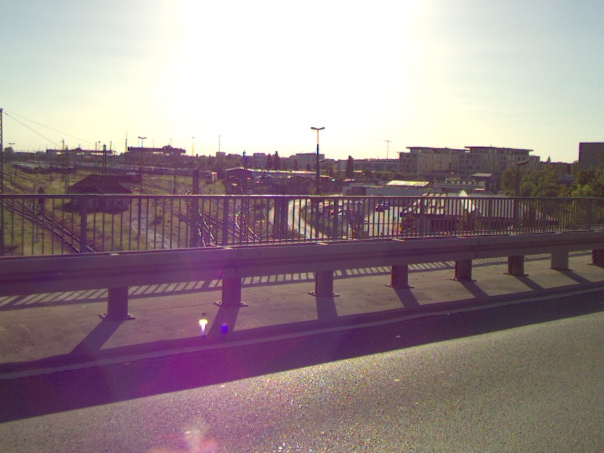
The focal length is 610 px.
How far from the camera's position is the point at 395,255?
313 inches

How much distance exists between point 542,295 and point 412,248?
6.18 ft

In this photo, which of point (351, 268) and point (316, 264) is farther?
point (351, 268)

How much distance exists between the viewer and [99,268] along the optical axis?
563 centimetres

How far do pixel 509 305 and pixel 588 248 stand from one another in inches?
189

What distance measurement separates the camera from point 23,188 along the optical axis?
25.9 feet

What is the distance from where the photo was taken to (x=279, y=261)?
22.4 feet

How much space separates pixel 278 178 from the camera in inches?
1085

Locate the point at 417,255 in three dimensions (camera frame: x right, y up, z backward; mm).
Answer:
(1503, -355, -8244)

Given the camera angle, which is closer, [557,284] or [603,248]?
[557,284]

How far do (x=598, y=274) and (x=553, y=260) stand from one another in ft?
2.47

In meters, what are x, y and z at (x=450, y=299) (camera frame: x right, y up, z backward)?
(1.84, -0.86, -7.91)

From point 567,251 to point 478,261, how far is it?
2963 mm

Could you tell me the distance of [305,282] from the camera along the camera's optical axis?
7.98 meters

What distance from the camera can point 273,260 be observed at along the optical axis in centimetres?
680

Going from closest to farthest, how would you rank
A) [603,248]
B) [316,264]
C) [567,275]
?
[316,264] → [567,275] → [603,248]

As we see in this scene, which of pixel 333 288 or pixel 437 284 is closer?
pixel 333 288

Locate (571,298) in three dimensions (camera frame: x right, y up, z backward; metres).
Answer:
(3.58, -0.91, -8.63)

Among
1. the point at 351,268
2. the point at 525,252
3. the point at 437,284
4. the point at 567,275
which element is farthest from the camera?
the point at 525,252

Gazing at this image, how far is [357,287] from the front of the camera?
795 cm

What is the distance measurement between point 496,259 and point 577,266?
130 cm

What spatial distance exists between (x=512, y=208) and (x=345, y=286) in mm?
8426

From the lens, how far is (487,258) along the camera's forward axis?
11033 mm
